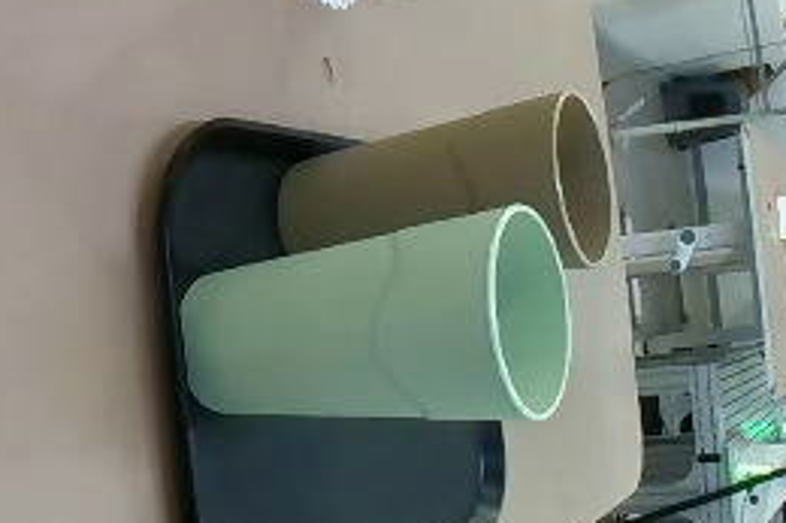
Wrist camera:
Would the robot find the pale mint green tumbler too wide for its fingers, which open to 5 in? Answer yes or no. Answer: No
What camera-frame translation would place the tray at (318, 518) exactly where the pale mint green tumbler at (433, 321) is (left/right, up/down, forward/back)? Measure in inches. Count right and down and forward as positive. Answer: 2.3, -4.2, -6.4
